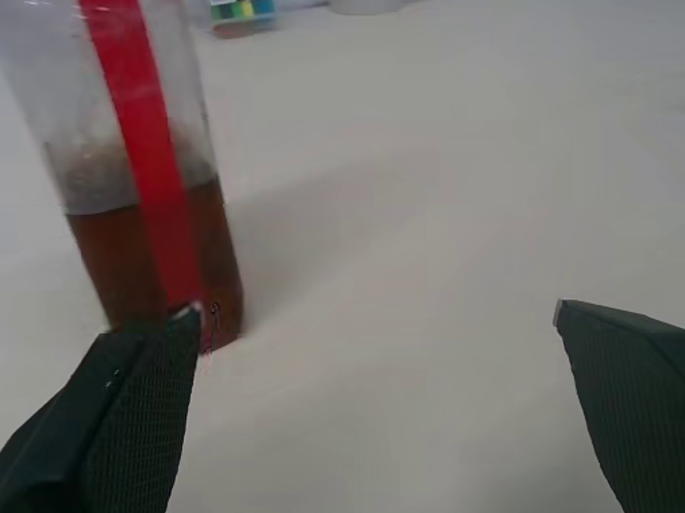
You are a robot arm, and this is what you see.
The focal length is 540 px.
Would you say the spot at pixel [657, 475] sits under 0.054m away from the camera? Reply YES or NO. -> NO
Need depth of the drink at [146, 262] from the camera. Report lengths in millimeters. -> The camera is 148mm from the drink at [146, 262].
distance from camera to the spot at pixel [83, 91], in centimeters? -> Maybe 12.2cm.
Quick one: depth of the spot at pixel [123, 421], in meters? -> Depth: 0.066m.
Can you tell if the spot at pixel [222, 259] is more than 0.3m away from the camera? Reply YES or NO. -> NO
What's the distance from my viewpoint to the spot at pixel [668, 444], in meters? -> 0.069m, roughly.
